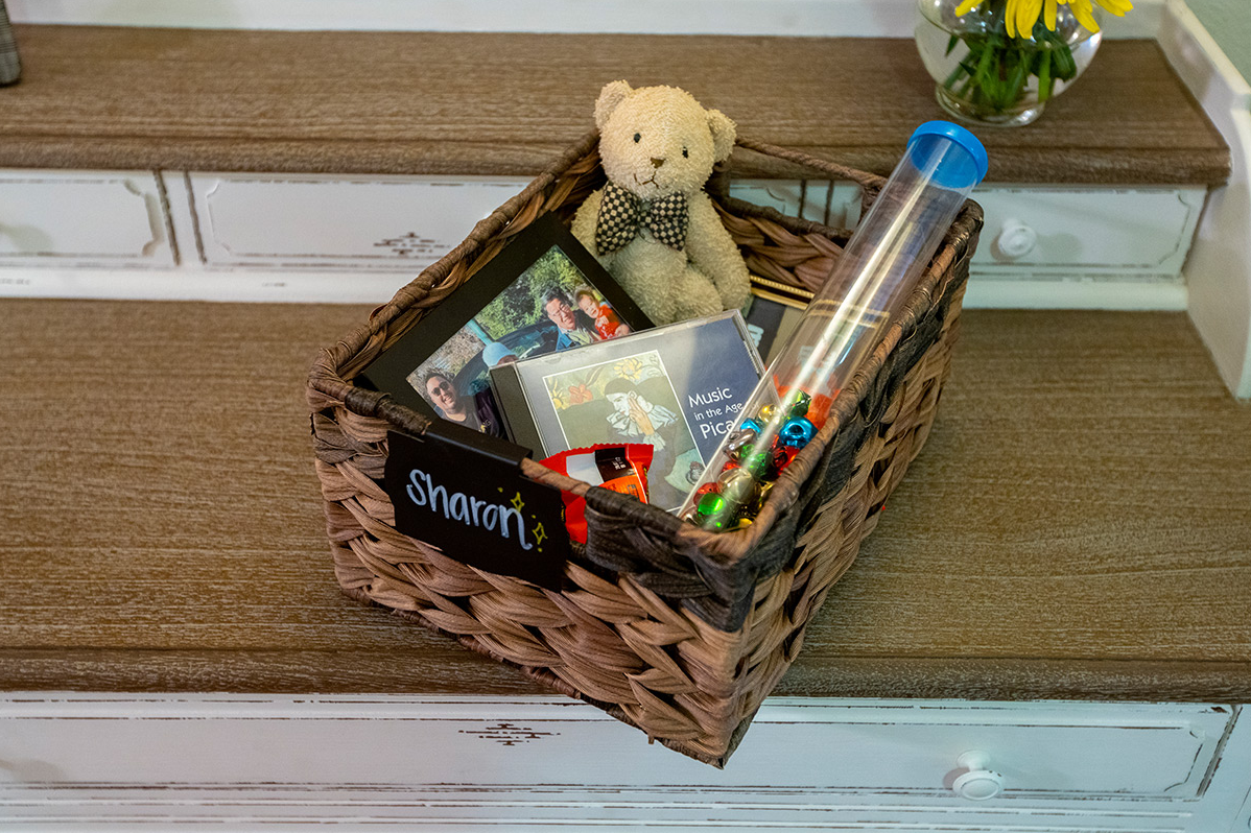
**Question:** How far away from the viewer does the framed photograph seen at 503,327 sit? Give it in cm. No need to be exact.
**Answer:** That's 85 cm.

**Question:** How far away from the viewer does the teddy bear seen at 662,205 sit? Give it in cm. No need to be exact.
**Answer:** That's 91 cm.

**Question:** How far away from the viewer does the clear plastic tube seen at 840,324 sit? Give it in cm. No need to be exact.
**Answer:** That's 84 cm.

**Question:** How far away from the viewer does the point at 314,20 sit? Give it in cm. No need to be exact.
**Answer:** That's 117 cm.

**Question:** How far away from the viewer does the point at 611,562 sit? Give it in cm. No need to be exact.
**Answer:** That's 71 cm.

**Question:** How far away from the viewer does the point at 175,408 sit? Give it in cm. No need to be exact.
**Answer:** That's 97 cm.

